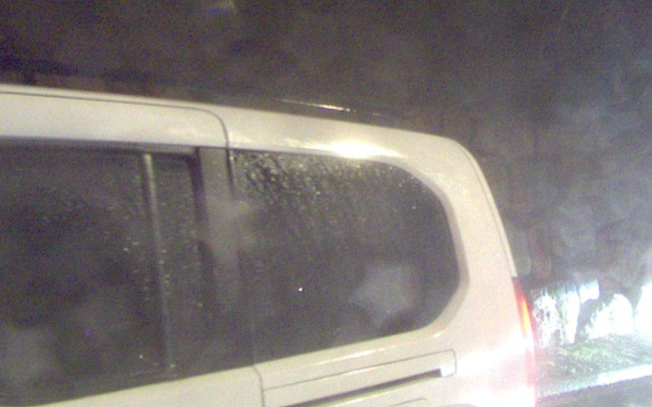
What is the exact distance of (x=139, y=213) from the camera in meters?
1.76

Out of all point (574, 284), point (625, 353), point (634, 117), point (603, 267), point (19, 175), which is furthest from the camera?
point (634, 117)

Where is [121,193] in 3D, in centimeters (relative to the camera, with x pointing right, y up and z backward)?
(-44, 2, -175)

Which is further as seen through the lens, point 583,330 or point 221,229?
point 583,330

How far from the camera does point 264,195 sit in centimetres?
204

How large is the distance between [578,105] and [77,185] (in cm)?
1717

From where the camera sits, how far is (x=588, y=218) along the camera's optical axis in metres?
10.2

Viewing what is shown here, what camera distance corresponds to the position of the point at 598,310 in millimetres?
10043

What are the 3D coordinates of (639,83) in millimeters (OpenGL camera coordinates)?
(7176, 2647, -19487)

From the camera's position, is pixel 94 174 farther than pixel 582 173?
No

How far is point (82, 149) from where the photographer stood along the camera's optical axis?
173 centimetres

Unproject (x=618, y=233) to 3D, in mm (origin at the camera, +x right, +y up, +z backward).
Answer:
(3644, -365, -10535)

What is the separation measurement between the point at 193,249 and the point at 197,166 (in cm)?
19

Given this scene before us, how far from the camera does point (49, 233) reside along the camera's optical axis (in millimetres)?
1615

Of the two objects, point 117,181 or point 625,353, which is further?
point 625,353

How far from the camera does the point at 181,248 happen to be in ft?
6.02

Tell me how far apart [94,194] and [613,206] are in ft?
31.6

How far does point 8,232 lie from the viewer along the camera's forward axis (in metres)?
1.56

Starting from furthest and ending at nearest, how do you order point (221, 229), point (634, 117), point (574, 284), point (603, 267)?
point (634, 117), point (603, 267), point (574, 284), point (221, 229)

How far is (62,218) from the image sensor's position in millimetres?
1649

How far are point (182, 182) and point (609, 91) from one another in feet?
58.4

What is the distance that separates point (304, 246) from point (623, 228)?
9.29m

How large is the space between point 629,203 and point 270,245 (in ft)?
31.4
